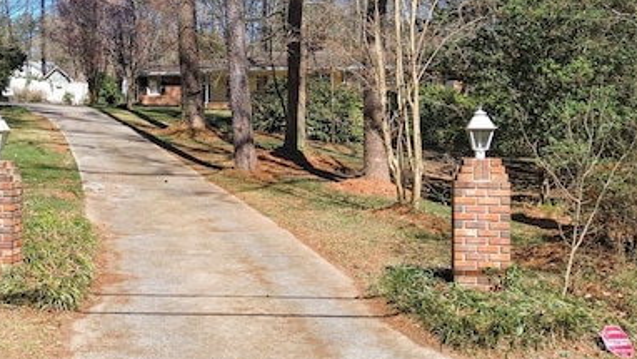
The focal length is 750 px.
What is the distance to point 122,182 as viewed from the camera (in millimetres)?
13188

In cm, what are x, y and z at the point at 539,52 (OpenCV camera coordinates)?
(388, -224, 1344)

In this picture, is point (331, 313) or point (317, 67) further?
point (317, 67)

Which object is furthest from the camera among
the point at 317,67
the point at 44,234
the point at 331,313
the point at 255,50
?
the point at 255,50

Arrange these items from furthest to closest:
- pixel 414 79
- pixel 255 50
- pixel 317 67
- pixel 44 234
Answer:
pixel 255 50 > pixel 317 67 > pixel 414 79 > pixel 44 234

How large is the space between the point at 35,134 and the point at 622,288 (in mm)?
16459

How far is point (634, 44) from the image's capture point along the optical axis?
10832 millimetres

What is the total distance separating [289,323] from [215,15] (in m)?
25.9

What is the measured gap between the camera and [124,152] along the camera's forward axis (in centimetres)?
1734

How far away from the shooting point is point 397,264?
8076 mm

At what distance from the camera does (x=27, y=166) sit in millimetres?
13962

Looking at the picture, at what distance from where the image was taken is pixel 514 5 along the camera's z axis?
13.5 meters

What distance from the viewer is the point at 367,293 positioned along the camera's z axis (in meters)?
7.04

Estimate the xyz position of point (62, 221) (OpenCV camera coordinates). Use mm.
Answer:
(-3091, 506, 8889)

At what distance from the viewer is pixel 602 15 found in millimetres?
12067

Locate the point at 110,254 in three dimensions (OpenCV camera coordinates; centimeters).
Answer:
(-226, 82, 807)

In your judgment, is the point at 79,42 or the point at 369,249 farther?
the point at 79,42

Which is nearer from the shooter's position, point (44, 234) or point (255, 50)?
point (44, 234)

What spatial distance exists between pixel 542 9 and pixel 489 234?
7.84 m

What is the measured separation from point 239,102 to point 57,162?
3.90 m

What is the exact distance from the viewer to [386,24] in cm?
1269

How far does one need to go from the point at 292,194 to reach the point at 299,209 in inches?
62.3

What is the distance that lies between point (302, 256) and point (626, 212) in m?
3.41
